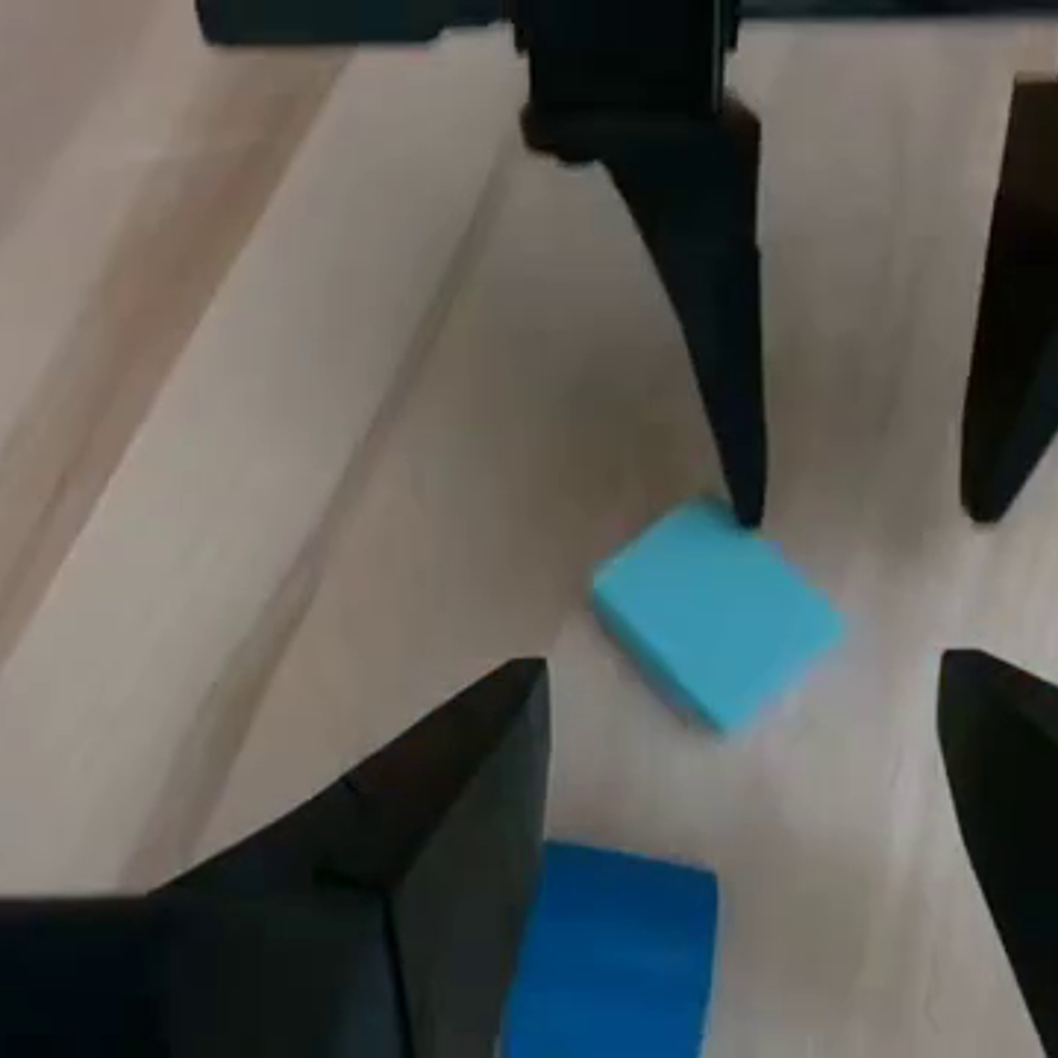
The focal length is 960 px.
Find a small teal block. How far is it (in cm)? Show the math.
Position in the image: (709, 606)
Opposite edges: (643, 536), (785, 688)
Size in pixels = sqrt((785 - 643)^2 + (688 - 536)^2) = 208 px
Physical size ≈ 3.7 cm
Distance = focal length * physical size / size in pixels = 960 * 3.7 / 208 = 17.1 cm
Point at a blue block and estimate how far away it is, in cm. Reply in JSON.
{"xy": [612, 988], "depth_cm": 14.7}
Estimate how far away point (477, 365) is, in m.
0.20
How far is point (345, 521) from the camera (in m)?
0.19
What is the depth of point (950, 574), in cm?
19.0
